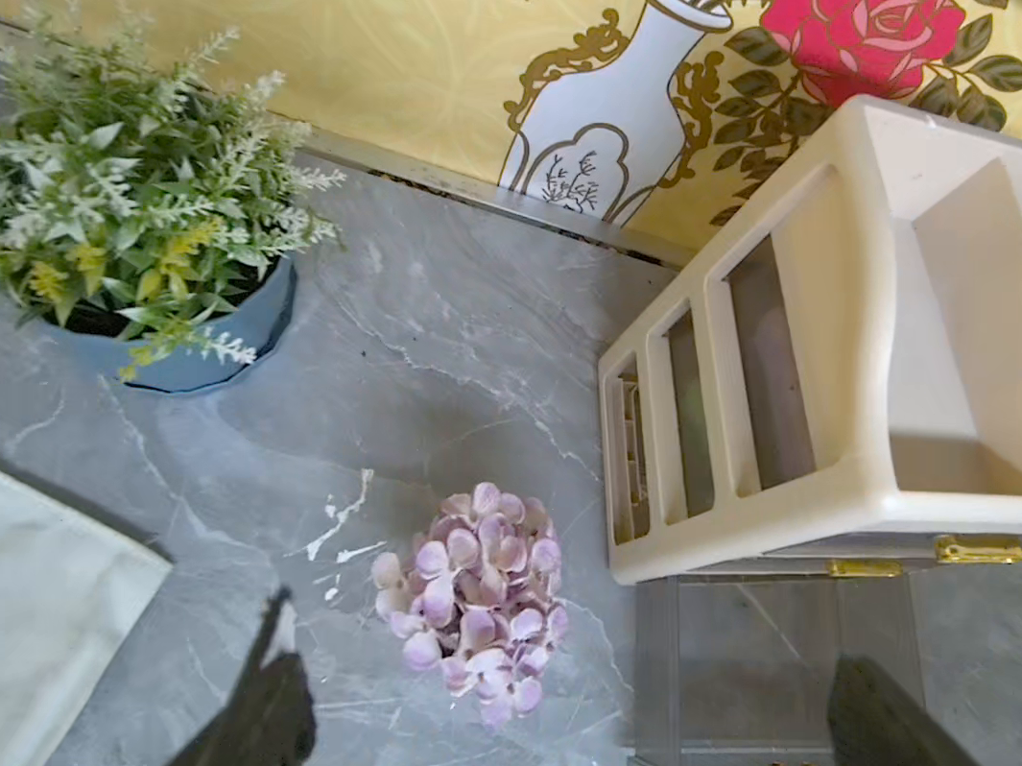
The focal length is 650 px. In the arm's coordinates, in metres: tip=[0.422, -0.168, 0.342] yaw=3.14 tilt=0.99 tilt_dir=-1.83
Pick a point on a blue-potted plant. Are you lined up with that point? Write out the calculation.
Blue-potted plant: pixel (123, 208)
Spot straight below the gripper: (355, 684)
Offset right in the picture ≈ -0.123 m
Offset up in the picture ≈ 0.150 m
Picture right, in the arm's axes = (cos(yaw), sin(yaw)) = (cos(3.14), sin(3.14)) = (-1.000, 0.002)
Picture up, in the arm's axes = (-sin(yaw), cos(yaw)) = (-0.002, -1.000)
Move = offset right × picture right + offset up × picture up = -0.123 × (-1.000, 0.002) + 0.150 × (-0.002, -1.000) = (0.123, -0.150) m
New position = tip + move = (0.422, -0.168) + (0.123, -0.150) = (0.545, -0.318) m
Length of the move = √(0.123² + (-0.150)²) = 0.194 m
Lined up (within 0.02 m)? 0.194 ≥ 0.02, so no
